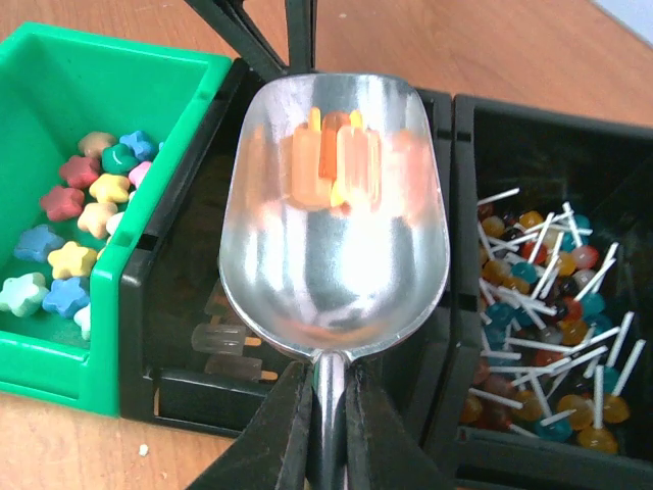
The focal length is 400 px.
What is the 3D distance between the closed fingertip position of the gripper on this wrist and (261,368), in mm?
110

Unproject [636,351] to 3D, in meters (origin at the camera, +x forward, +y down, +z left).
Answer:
(0.199, 0.054, -0.155)

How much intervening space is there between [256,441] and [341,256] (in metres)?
0.06

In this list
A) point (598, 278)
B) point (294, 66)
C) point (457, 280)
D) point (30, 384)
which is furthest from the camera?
point (598, 278)

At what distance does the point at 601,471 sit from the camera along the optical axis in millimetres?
149

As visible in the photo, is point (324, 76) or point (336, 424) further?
point (324, 76)

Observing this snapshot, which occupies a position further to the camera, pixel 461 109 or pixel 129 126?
pixel 129 126

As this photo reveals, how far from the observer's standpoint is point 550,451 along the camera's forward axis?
0.484 feet

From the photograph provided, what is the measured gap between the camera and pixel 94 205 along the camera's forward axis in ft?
0.77

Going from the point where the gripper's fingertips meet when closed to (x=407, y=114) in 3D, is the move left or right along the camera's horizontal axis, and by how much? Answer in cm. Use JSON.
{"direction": "right", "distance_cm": 2.5}

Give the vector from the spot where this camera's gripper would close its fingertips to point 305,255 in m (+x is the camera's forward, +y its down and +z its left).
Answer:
(0.016, -0.031, 0.007)

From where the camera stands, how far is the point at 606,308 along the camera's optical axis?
22.3 cm

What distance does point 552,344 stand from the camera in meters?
0.21

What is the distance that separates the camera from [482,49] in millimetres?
383

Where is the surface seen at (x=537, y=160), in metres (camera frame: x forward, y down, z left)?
(0.226, -0.047, -0.119)

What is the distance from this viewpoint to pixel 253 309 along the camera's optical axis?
96mm

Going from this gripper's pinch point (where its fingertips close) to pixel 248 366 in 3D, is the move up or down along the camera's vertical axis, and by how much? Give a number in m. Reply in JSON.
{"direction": "down", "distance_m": 0.026}

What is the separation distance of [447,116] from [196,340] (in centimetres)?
16.6

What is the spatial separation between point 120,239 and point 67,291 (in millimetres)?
82

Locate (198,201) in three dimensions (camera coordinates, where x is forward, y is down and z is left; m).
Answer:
(0.178, -0.019, 0.057)

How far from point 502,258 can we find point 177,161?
18.1 centimetres

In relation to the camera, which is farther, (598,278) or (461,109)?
(598,278)

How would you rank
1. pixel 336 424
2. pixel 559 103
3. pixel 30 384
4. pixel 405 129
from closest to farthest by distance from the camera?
pixel 336 424
pixel 405 129
pixel 30 384
pixel 559 103

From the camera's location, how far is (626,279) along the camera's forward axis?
8.57 inches

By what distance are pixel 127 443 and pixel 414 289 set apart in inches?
6.43

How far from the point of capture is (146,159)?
0.26 meters

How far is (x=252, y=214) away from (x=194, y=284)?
8.8 centimetres
